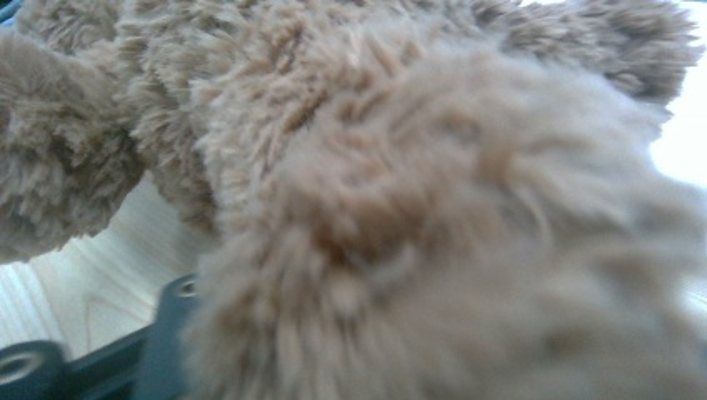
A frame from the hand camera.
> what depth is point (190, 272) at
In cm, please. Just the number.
16
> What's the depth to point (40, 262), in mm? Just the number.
169
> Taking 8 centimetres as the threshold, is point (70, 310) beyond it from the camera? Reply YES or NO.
YES.
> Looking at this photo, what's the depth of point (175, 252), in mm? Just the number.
167
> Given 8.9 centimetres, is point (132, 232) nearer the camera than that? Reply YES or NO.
NO.
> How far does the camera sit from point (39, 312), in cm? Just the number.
15
